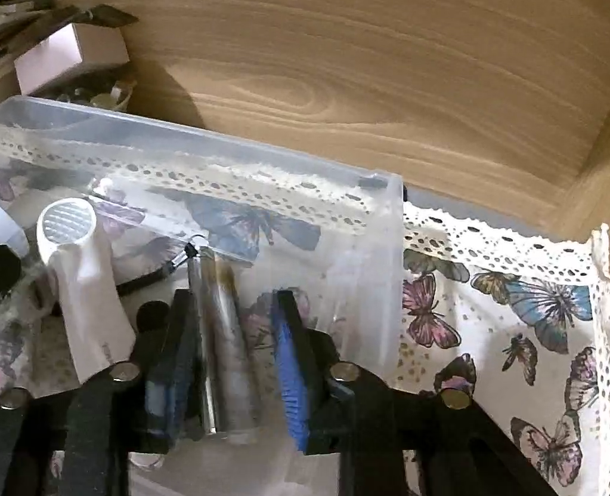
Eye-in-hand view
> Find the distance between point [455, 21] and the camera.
roughly 218 millimeters
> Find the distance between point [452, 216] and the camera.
roughly 267 millimeters
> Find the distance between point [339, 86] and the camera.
roughly 272 millimeters
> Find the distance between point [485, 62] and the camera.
roughly 236 millimeters
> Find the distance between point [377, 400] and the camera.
roughly 75 millimeters
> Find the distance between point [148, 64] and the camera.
roughly 272 millimeters
